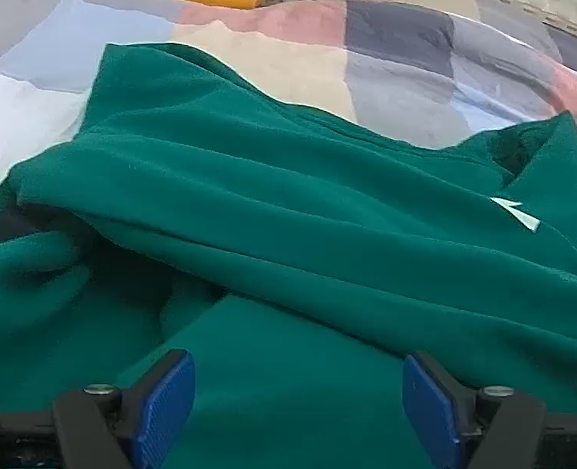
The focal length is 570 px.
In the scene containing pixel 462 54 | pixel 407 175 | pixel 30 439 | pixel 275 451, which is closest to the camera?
pixel 30 439

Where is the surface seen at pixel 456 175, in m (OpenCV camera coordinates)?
(0.127, -0.045, 0.424)

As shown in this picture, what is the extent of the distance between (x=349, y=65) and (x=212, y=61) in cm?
33.5

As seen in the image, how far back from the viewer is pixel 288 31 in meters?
0.775

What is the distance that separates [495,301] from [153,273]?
17.1 cm

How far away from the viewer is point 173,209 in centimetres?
26.5

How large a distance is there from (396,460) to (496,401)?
0.410 ft

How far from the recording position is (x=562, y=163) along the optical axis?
412mm

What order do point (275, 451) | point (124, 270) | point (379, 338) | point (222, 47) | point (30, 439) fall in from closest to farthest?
point (30, 439), point (275, 451), point (379, 338), point (124, 270), point (222, 47)

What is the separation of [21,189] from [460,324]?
0.749 ft

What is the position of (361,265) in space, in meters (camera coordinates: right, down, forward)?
(0.032, 0.014, 0.255)

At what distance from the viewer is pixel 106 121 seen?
38.9 centimetres

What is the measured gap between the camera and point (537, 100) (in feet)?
2.663

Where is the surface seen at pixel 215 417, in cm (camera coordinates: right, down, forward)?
(-2.6, 6.6, 20.1)

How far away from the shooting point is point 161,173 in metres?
0.280

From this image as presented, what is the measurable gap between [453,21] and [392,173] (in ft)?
1.949

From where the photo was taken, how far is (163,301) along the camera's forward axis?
0.290m

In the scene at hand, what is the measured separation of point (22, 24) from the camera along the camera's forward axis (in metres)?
0.614

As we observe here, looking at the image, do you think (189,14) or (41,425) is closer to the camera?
(41,425)

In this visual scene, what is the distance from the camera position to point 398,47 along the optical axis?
2.605 feet

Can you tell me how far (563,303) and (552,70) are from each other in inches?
27.77

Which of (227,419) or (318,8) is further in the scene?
(318,8)

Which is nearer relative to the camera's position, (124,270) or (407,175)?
(124,270)
